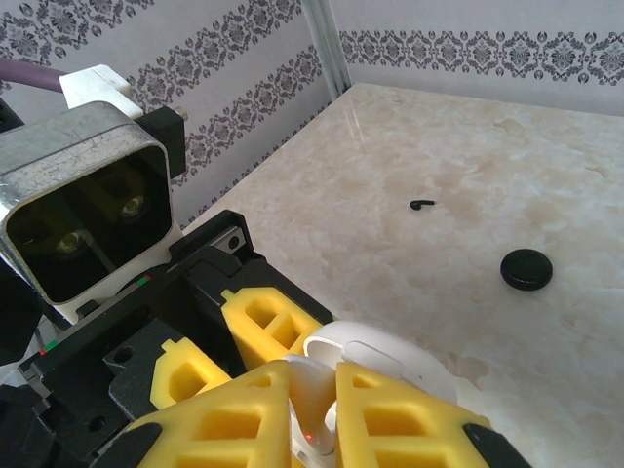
Assess if the black disc at x=526, y=269 is at a larger distance from the camera than the spot at x=175, y=424. Answer yes or no.

Yes

Let me know the depth of the spot at x=436, y=220.

50.8 centimetres

Which object lies further away from the lens, the spot at x=310, y=278 or the spot at x=568, y=262?

The spot at x=310, y=278

Measure the spot at x=175, y=424 to the black disc at x=526, y=269, straight line.

41.8 centimetres

Could you estimate how far the spot at x=48, y=58 is from the camera?

53.2 centimetres

What's the depth to the spot at x=3, y=112?

15.2 centimetres

What is the depth value of the spot at x=448, y=42?

64.3 centimetres

